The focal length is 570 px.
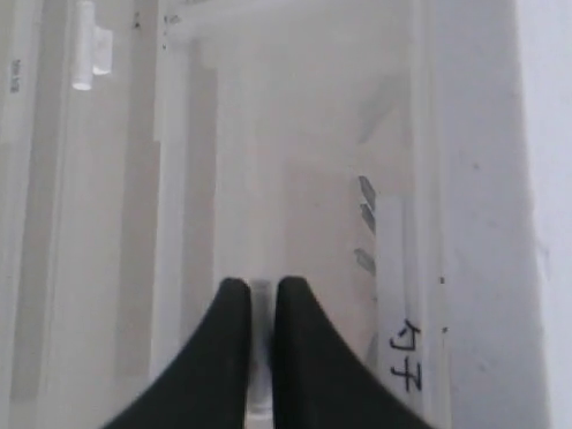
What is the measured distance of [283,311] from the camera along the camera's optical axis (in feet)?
0.333

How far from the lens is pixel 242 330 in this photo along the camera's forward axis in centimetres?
9.5

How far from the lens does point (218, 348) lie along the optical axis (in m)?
0.089

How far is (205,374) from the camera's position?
0.268 feet

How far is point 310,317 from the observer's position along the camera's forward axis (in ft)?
0.329

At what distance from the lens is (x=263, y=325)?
0.105m

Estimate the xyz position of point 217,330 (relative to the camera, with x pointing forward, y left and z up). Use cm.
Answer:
(9.4, 1.1, -1.9)

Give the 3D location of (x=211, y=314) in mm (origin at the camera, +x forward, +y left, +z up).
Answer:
(100, 13, -17)

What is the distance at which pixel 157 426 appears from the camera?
0.068 metres

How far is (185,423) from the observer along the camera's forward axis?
69 millimetres

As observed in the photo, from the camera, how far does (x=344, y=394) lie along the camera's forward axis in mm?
78
